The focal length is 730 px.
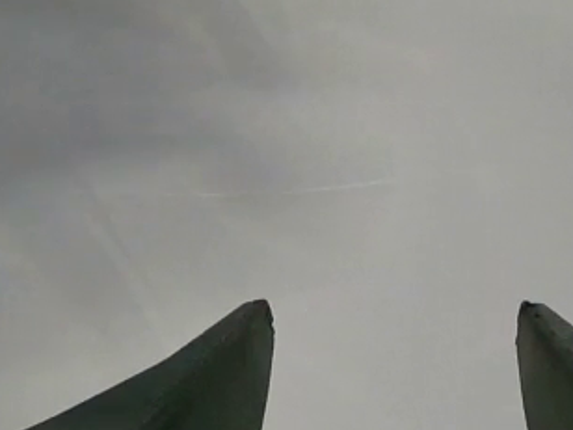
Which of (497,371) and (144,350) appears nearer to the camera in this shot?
(144,350)

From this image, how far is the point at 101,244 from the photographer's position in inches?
7.68

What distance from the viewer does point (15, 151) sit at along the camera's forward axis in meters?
0.180

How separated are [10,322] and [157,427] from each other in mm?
123

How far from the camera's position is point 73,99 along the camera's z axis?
179 mm

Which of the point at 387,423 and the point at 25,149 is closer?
the point at 25,149

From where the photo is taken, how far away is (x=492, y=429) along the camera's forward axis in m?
0.267

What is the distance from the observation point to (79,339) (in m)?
0.205

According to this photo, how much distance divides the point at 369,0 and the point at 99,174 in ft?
0.262

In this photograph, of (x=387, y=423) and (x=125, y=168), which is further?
(x=387, y=423)

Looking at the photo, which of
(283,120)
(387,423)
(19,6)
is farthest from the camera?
(387,423)

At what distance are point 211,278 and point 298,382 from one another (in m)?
0.049

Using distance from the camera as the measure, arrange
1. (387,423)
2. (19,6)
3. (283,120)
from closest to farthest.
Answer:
(19,6) → (283,120) → (387,423)

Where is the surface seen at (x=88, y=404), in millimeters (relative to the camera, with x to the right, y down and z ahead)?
(-25, 24, 97)

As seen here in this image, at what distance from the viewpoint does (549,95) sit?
0.700ft

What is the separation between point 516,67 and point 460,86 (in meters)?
0.019

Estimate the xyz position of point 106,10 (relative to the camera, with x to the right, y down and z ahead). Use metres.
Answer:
(-0.039, -0.046, 0.172)

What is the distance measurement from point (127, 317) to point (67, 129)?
5.4 centimetres

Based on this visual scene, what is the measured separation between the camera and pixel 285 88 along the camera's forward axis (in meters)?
0.191

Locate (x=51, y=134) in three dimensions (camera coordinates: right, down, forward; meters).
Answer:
(-0.054, -0.019, 0.181)

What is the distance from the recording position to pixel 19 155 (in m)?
0.181

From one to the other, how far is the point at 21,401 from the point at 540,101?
170 millimetres

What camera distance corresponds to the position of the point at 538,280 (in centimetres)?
24.3
